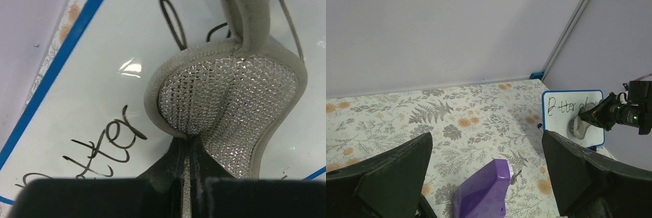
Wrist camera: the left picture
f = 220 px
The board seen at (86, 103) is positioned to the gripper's left.
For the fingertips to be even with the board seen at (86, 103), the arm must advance 0.7 cm.
